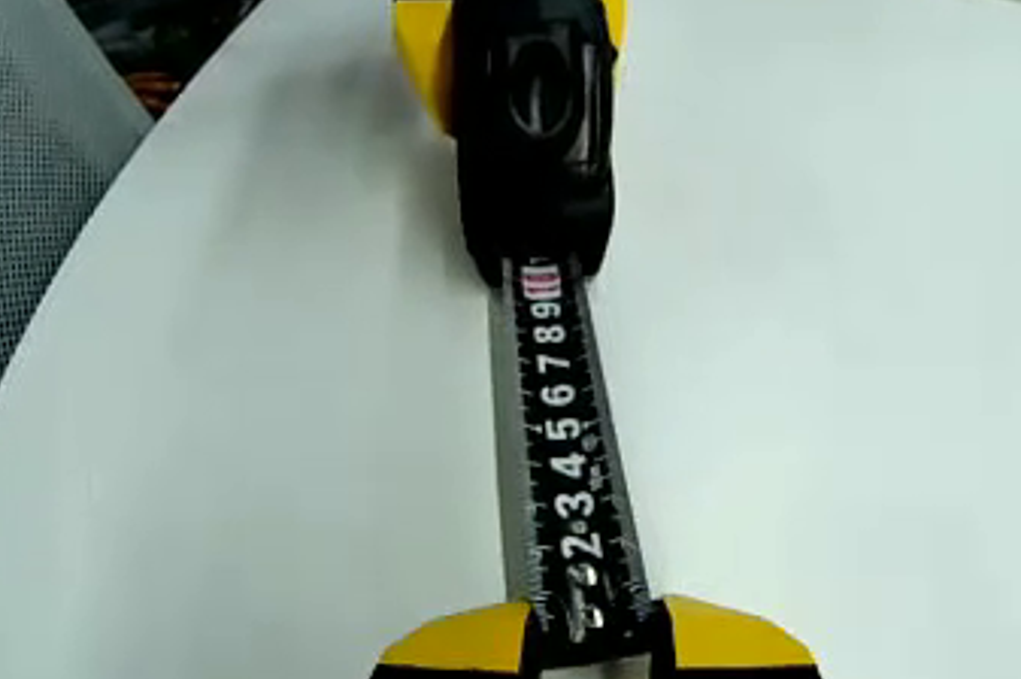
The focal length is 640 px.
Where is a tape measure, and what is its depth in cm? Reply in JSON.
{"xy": [586, 589], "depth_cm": 11.4}
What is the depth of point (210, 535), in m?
0.14
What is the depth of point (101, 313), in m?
0.19
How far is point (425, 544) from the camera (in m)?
0.14
